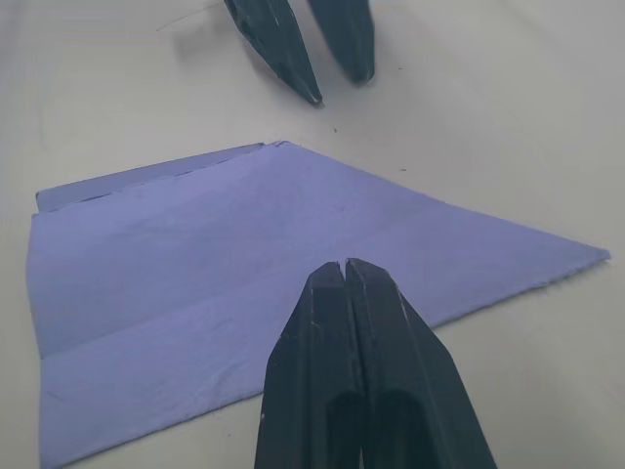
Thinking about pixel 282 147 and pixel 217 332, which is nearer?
pixel 217 332

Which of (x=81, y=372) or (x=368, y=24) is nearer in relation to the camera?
(x=81, y=372)

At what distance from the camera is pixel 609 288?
0.328ft

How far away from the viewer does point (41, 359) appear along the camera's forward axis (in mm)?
96

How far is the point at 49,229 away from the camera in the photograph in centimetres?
11.5

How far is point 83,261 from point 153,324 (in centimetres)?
3.1

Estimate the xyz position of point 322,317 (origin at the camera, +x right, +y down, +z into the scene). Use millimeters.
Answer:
(2, 15, 68)

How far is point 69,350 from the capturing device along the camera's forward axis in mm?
97

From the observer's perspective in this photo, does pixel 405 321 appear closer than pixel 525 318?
Yes

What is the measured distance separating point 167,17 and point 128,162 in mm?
101

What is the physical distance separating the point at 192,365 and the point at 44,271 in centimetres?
5.4

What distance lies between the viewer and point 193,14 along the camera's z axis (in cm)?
18.8

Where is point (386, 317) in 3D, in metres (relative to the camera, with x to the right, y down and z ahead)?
(0.013, 0.015, 0.068)

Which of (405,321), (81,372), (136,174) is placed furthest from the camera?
(136,174)

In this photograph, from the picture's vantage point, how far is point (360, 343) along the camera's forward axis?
0.065 m

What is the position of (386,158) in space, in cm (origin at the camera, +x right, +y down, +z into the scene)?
(2.6, -2.6, 13.6)

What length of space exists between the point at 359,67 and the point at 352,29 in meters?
0.015

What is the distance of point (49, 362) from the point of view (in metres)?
0.095

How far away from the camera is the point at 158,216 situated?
11.7 cm

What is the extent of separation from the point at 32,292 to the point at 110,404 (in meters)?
0.042

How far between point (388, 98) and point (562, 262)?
0.286ft

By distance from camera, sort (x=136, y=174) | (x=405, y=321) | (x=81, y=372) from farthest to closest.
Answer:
(x=136, y=174) > (x=81, y=372) > (x=405, y=321)

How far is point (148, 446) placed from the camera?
83mm
